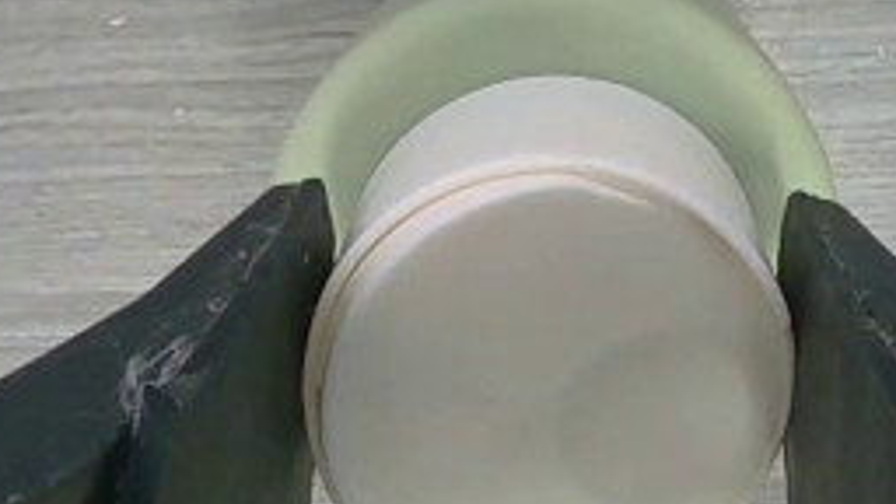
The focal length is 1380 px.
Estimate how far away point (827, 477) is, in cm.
10.9
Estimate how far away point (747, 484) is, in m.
0.131
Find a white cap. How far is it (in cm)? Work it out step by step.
Pixel: (551, 355)
Opposite edges: (340, 263), (778, 441)
Size in the image = sqrt((778 - 340)^2 + (441 - 263)^2) = 473 px
True size: about 4.5 cm
Depth = focal length * true size / size in the image = 1380 * 4.5 / 473 = 13.1 cm
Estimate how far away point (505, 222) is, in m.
0.122
